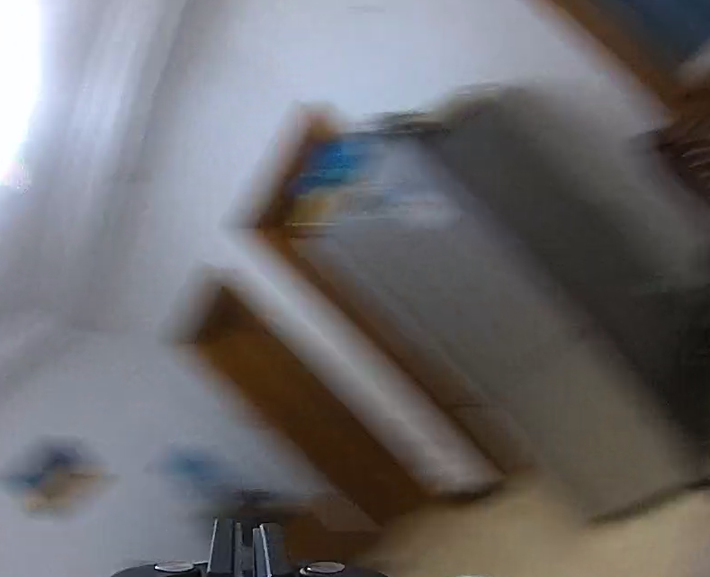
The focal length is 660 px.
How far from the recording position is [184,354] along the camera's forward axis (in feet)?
13.334

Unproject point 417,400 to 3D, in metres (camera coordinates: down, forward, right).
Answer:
(0.545, 3.305, 0.317)

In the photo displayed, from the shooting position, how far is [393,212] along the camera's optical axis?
205.4cm

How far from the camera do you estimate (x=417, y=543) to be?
143.75 inches

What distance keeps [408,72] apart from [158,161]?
1461 millimetres

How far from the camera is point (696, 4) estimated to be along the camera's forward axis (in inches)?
74.95

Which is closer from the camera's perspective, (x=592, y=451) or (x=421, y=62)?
(x=592, y=451)

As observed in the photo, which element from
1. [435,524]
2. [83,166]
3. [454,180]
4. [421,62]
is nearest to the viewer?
[454,180]

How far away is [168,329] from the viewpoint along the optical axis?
3.918 metres

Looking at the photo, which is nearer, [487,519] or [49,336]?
[487,519]

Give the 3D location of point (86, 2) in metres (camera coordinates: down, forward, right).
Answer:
(-1.217, 2.449, -1.048)

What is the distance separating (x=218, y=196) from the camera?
10.625 feet

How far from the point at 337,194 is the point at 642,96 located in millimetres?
1090

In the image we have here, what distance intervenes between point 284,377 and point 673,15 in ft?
9.296

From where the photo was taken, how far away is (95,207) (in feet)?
10.609

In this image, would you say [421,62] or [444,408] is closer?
[421,62]

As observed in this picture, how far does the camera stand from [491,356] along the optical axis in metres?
2.118

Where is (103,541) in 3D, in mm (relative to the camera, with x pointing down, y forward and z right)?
(1405, 3379, -1389)

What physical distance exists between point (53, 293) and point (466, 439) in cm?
246.9

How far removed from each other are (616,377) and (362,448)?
219.8 centimetres

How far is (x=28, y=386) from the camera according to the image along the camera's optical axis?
12.084 ft

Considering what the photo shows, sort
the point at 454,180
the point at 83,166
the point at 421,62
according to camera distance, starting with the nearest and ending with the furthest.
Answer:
the point at 454,180 → the point at 421,62 → the point at 83,166

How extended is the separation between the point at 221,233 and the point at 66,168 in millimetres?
863
